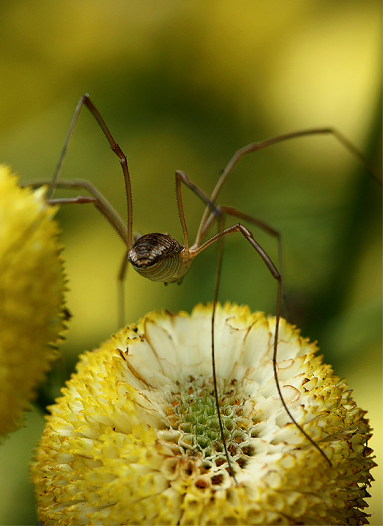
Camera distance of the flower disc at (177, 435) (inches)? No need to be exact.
2 inches

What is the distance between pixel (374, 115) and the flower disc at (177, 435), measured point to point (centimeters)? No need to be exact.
4 centimeters

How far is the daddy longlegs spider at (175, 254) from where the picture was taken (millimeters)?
61 millimeters

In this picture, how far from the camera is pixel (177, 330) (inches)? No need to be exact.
2 inches

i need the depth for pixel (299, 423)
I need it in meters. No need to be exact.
0.05 meters

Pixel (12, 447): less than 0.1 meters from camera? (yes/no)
yes

